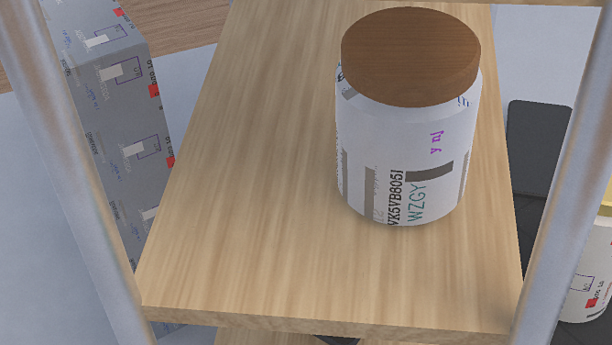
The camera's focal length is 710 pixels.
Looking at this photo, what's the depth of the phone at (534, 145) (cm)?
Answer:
72.4 centimeters
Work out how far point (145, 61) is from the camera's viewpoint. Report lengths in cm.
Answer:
41.7 centimeters
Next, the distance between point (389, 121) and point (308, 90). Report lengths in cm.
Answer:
15.5 centimeters
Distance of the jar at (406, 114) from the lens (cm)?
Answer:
33.3 centimeters
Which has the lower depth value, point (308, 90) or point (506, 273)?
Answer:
point (506, 273)
